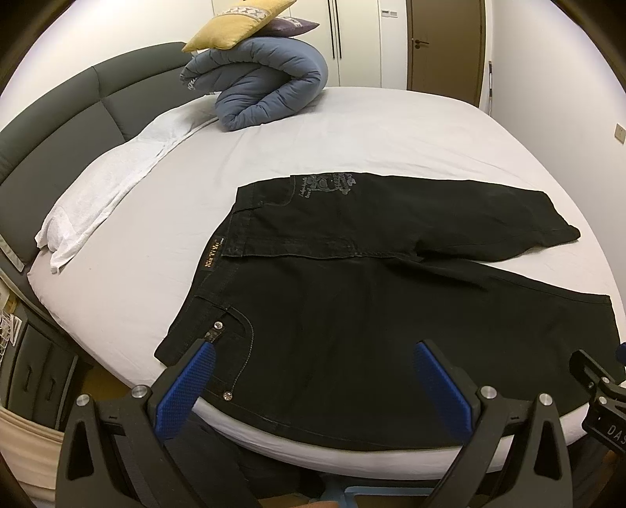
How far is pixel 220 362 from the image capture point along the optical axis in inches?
9.45

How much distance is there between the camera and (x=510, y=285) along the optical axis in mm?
254

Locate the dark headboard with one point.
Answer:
[58,113]

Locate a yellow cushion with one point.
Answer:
(234, 23)

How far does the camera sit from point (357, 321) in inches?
10.18

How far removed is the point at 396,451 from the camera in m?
0.169

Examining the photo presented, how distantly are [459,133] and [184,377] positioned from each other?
2.947 ft

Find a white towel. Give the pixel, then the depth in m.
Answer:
[109, 187], 0.612 m

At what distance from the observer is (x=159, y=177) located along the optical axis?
23.67 inches

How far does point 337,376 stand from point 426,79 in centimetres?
319.3

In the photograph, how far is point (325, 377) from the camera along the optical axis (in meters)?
0.224

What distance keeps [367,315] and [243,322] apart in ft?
0.463

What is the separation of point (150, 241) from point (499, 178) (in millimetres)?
796

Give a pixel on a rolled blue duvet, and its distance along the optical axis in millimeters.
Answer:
(266, 81), 717 millimeters

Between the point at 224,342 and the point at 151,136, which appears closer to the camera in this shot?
the point at 224,342

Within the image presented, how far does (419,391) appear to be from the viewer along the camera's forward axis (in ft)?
0.659

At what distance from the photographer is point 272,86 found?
737 millimetres

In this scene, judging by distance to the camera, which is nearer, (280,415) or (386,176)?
(280,415)

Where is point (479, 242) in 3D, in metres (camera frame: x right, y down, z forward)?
(0.257, -0.039, 0.300)

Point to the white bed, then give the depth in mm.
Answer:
[352, 129], 631 mm

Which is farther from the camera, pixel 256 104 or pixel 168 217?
pixel 256 104

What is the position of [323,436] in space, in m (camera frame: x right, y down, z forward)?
(0.012, 0.157, 0.187)
